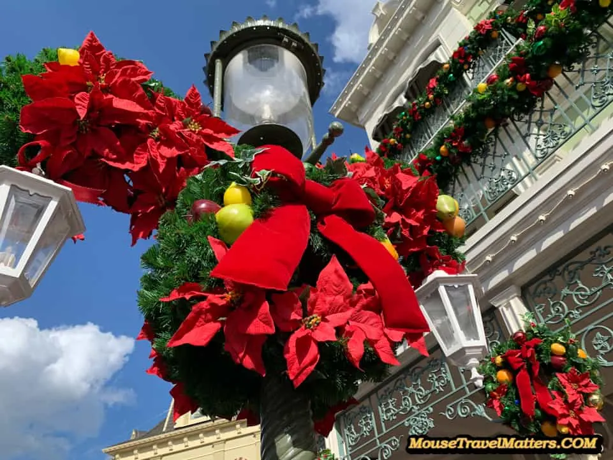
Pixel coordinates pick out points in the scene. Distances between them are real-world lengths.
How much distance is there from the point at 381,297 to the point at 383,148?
6773 mm

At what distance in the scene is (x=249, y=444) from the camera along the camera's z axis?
1739cm

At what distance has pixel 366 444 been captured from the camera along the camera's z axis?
5973 millimetres

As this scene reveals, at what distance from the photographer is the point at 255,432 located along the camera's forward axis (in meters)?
17.4

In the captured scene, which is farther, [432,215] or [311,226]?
[432,215]

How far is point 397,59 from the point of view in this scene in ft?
42.2

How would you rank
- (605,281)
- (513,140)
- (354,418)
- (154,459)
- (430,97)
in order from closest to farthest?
(605,281) → (513,140) → (354,418) → (430,97) → (154,459)

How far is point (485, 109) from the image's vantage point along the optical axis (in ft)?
17.1

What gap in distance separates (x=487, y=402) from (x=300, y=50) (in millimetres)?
3249

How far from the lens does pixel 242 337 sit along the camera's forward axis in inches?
49.5

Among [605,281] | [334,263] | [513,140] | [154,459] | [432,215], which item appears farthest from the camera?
[154,459]

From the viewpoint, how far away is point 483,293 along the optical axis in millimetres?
5113

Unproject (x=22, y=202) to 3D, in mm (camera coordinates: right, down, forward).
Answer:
(-977, -94, 1484)

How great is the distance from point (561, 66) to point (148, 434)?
2129 cm

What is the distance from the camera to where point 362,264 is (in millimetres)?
1457

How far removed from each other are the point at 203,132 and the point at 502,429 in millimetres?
7553

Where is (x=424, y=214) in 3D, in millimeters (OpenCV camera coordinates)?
(580, -75, 2121)

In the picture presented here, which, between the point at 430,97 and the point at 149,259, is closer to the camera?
the point at 149,259

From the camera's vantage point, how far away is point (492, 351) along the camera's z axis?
4.10 m

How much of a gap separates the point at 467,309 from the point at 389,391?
154 inches

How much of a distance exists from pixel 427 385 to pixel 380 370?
4.55 meters

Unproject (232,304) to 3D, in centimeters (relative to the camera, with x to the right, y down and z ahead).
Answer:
(-23, 23, 132)

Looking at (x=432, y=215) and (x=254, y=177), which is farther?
(x=432, y=215)
